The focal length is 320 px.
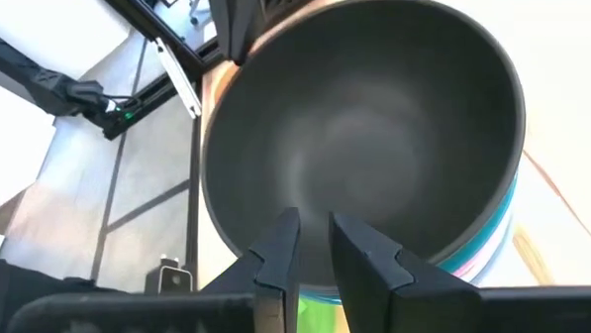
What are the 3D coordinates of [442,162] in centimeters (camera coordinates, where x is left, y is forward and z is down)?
(-7.7, 17.2, -0.2)

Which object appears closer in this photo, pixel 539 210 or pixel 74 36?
pixel 539 210

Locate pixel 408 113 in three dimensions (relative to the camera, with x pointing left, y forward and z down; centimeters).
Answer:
(-6.6, 18.9, -3.1)

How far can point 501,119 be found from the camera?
13.4 centimetres

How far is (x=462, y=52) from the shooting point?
0.149m

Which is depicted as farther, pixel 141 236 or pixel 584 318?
pixel 141 236

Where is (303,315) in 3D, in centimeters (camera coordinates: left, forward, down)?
(-0.7, 29.6, 13.6)

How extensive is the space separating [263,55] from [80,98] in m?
0.618

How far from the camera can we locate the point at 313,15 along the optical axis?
18.7cm

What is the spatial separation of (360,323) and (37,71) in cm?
79.8

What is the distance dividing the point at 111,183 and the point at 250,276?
273.7 centimetres

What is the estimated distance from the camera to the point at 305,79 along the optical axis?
204 millimetres

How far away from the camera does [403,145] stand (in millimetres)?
189

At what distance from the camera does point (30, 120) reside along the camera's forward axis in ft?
11.417

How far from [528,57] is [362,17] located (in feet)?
0.734

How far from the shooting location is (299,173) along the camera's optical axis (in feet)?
0.685

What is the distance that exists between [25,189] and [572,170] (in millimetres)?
4405

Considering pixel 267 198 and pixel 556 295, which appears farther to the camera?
pixel 267 198

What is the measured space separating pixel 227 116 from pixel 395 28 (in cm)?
10.5

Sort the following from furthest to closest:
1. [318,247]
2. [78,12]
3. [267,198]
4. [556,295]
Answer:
[78,12] → [267,198] → [318,247] → [556,295]

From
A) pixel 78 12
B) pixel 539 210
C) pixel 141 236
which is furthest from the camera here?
pixel 78 12

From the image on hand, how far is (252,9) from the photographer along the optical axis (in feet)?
0.561

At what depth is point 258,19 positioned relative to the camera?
180mm
